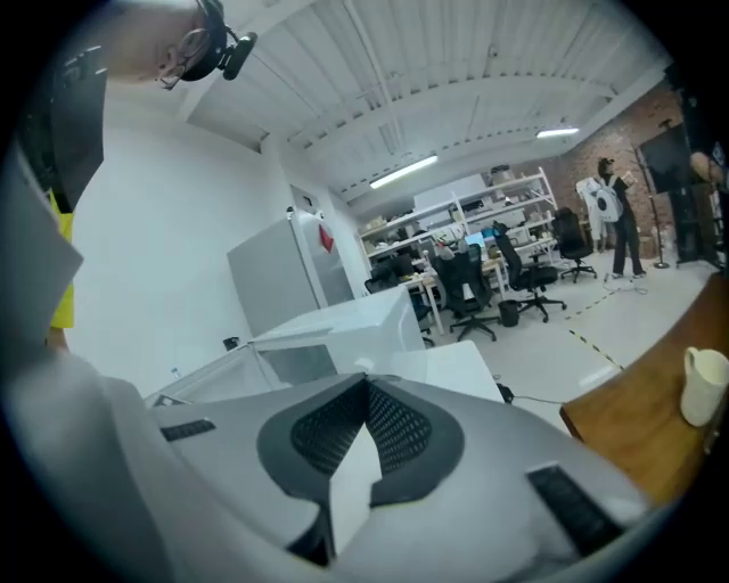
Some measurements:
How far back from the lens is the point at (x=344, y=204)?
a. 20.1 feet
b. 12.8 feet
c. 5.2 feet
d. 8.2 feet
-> b
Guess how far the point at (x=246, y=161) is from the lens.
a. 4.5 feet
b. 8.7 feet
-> a
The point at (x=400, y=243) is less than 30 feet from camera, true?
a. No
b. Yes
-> b
